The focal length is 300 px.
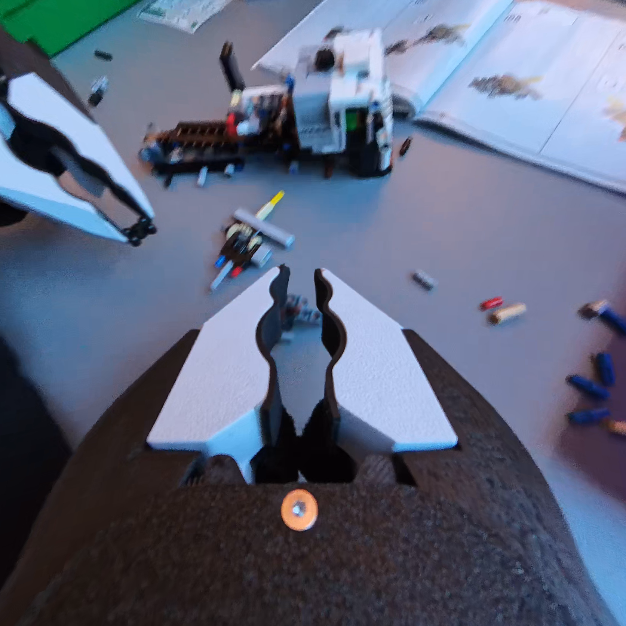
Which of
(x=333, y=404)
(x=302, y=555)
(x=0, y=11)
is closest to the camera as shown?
(x=302, y=555)

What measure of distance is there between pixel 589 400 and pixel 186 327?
0.24 metres

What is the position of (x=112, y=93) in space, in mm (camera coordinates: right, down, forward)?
(-226, -248, 325)

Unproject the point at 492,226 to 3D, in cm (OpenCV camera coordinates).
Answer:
(12.2, -6.0, 20.7)

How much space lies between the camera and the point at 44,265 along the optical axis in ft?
0.81

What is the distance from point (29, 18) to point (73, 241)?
0.33 metres

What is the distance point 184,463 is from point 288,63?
14.69 inches

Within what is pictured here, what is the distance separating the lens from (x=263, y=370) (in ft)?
0.27

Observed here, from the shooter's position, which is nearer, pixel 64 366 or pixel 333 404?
pixel 333 404

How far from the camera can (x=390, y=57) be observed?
257 mm

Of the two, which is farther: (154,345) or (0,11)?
(0,11)

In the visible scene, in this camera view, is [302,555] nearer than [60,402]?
Yes

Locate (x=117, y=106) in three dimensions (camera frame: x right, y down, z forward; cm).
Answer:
(-21.3, -22.5, 31.5)

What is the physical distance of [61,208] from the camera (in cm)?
16.7

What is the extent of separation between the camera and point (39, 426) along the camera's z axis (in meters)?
0.20

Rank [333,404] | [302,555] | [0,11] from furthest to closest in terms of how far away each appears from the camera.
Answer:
[0,11], [333,404], [302,555]

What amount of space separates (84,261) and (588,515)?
358 mm

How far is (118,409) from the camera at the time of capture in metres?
0.07

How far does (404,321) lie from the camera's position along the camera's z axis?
0.627 feet

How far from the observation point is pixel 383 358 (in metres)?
0.09

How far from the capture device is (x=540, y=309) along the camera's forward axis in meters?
0.18

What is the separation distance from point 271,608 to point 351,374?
48 mm

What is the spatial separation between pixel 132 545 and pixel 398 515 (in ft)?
0.14
